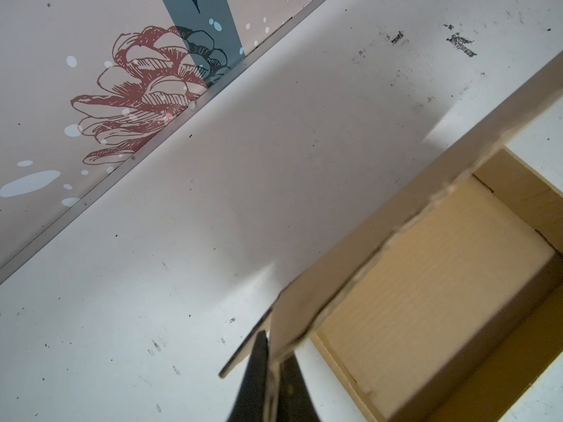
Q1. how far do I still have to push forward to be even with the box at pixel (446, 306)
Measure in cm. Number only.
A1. 12.9

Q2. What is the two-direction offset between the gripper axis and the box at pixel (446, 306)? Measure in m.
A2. right: 0.199 and down: 0.128

